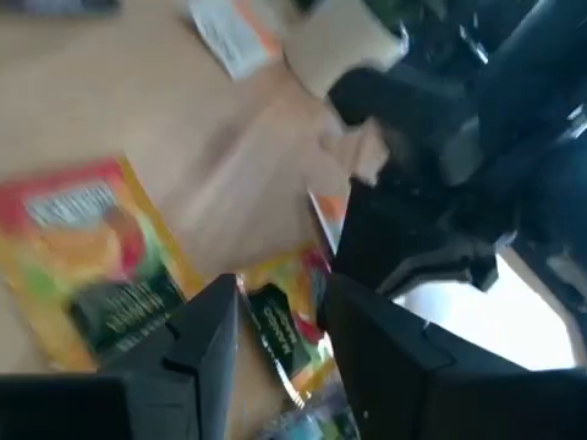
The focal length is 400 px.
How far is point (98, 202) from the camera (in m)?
0.17
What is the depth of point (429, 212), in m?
0.19
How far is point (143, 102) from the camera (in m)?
0.21
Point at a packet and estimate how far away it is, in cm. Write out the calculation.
Position in the image: (100, 275)
Endpoints: (11, 289), (157, 213)
Apparent size = sqrt((157 - 11)^2 + (289 - 213)^2) = 165 px
Real size ≈ 6.7 cm
Depth = focal length * real size / apparent size = 400 * 6.7 / 165 = 16.2 cm
